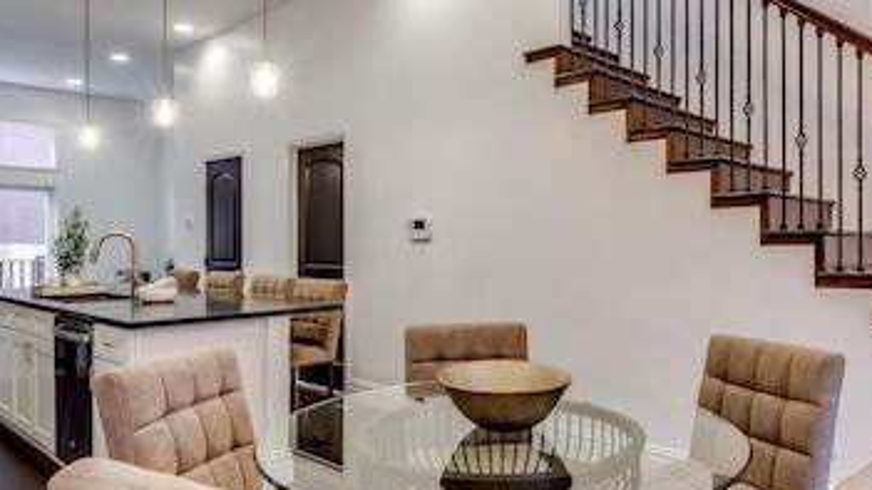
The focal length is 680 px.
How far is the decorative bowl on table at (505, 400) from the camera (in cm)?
194.0
